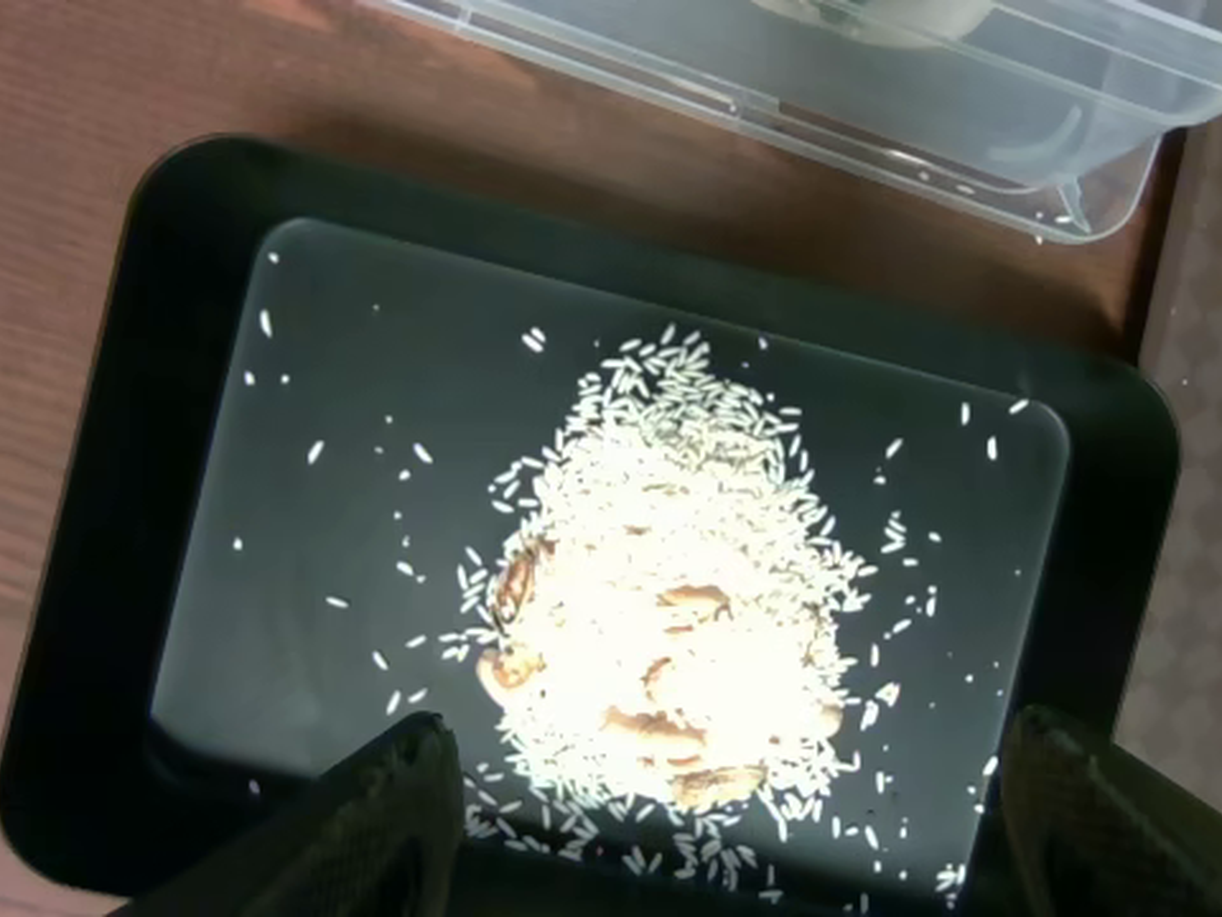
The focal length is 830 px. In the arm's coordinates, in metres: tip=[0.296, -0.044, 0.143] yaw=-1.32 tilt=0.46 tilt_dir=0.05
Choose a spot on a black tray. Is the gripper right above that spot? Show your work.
Black tray: at (301, 238)
Spot straight below the gripper: (670, 574)
Gap right in the picture ≈ -0.107 m
Gap up in the picture ≈ 0.095 m
Picture right, in the arm's axes = (cos(yaw), sin(yaw)) = (cos(-1.32), sin(-1.32)) = (0.248, -0.969)
Picture up, in the arm's axes = (-sin(yaw), cos(yaw)) = (0.969, 0.248)
Move = gap right · picture right + gap up · picture up = -0.107 · (0.248, -0.969) + 0.095 · (0.969, 0.248) = (0.066, 0.127) m
New position = tip + move = (0.296, -0.044) + (0.066, 0.127) = (0.362, 0.083) m
Distance to move = √(0.066² + 0.127²) = 0.143 m
Lined up (within 0.02 m)? 0.143 ≥ 0.02, so no
